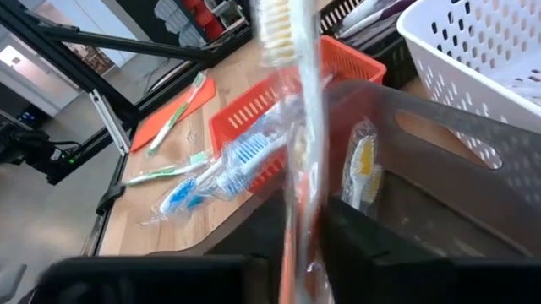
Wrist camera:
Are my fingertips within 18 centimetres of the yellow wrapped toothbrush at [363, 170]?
Yes.
